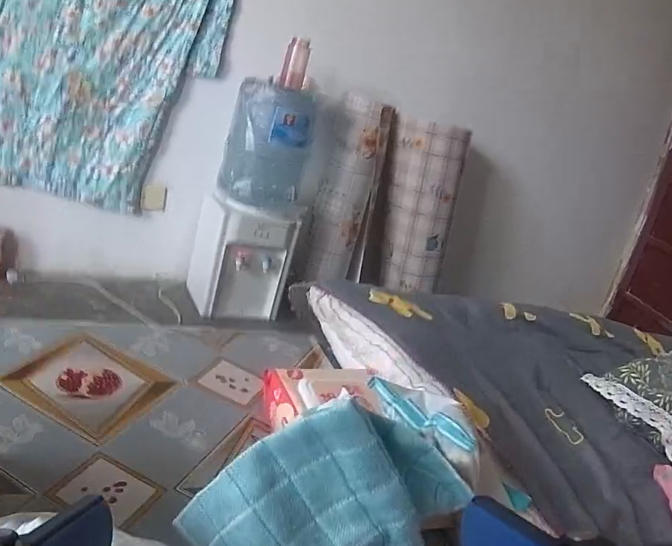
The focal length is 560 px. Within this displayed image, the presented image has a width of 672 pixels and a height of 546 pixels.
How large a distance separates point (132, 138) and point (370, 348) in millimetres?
1357

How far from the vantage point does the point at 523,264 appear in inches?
94.49

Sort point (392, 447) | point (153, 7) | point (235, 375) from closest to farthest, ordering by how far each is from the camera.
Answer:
point (392, 447) < point (235, 375) < point (153, 7)

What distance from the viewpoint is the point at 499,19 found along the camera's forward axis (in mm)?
1926

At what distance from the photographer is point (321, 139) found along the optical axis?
5.781 ft

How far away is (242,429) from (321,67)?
153.6 centimetres

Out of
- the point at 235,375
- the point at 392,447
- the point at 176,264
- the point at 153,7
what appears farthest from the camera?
the point at 176,264

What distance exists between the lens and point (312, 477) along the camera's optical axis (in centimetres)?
29.9

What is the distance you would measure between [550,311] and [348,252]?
3.676ft

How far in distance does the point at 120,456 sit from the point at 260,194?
131.4cm

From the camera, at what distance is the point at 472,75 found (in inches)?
77.67

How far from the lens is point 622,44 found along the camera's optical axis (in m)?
2.169

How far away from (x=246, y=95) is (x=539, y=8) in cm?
127.4

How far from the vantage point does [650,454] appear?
1.910 ft

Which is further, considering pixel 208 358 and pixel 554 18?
pixel 554 18

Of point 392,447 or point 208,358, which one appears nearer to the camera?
point 392,447

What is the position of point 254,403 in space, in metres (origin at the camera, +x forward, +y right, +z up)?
(0.521, -0.078, -0.125)

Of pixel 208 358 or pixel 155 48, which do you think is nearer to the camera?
pixel 208 358

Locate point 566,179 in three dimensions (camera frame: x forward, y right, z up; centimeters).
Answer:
(231.7, 102.6, 44.4)

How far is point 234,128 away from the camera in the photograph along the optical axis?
162.2cm

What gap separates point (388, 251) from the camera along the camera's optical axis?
1954mm

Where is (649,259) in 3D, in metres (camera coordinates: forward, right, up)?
(2.537, 1.607, 0.131)

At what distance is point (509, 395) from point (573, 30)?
81.20 inches
